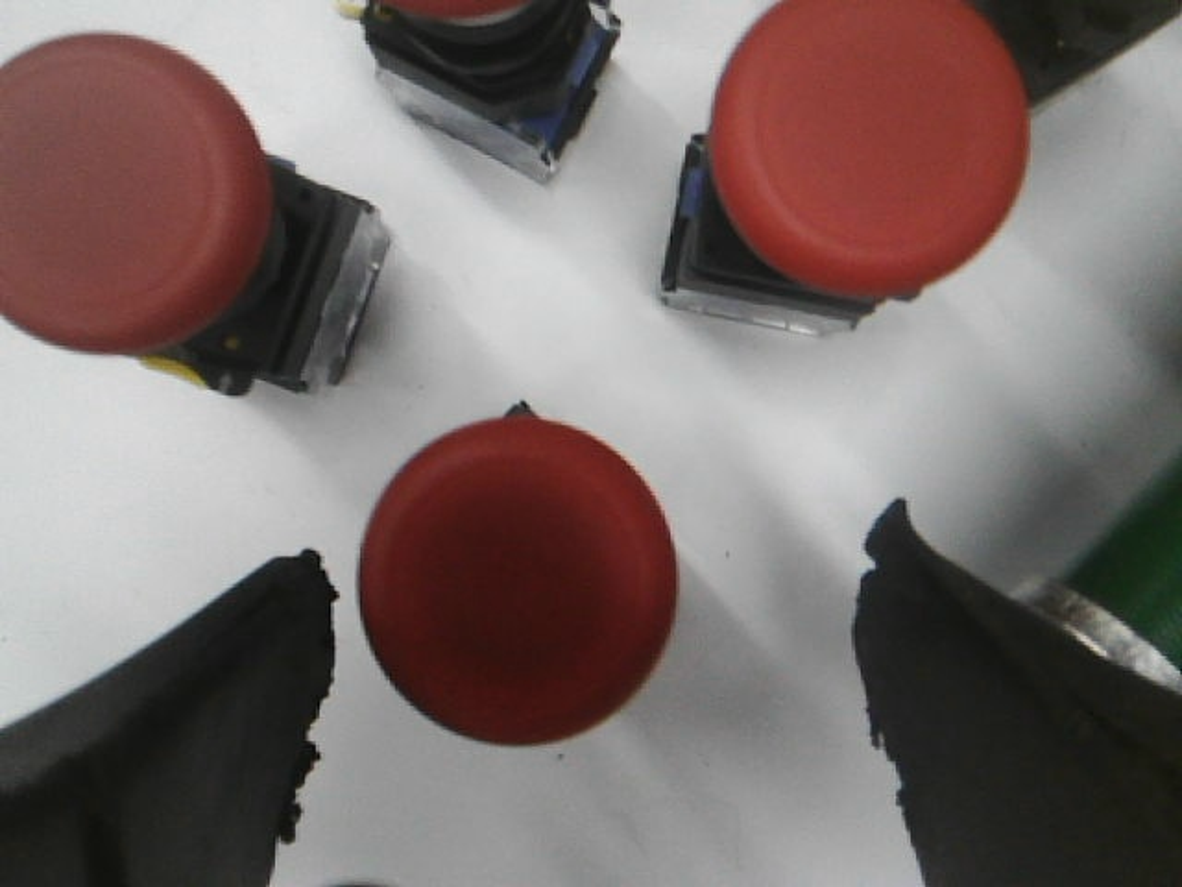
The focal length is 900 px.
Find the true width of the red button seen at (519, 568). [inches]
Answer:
It measures about 1.5 in.
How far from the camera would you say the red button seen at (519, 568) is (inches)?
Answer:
Close to 4.2 in.
